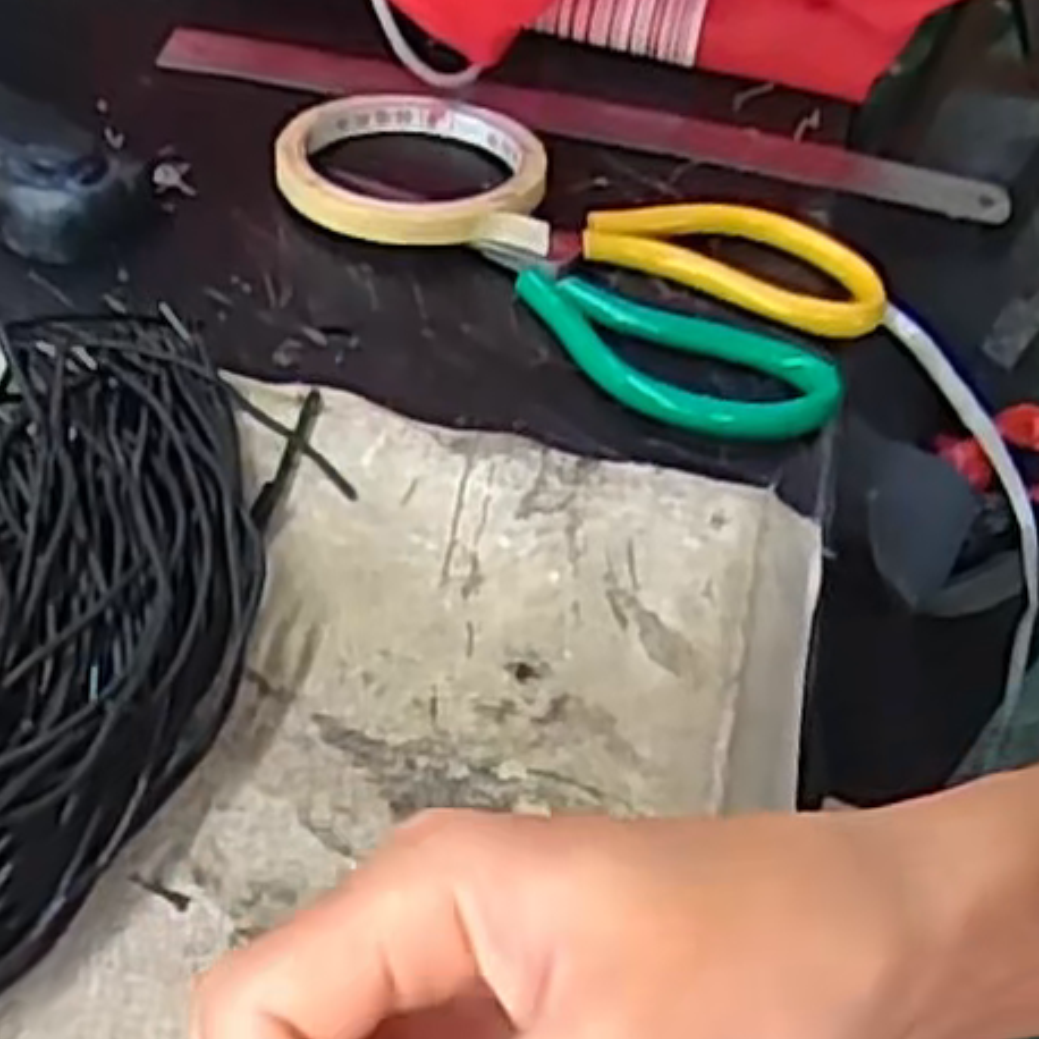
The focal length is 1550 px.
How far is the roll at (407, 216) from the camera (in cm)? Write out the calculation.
Edges: (273, 164), (546, 179)
Physical span ≈ 9.6 cm
Span in the image = √((546 − 273)² + (179 − 164)²) = 273 px
Distance from the camera = focal length × physical span ÷ span in the image = 1550 × 9.6 ÷ 273 = 54.5 cm
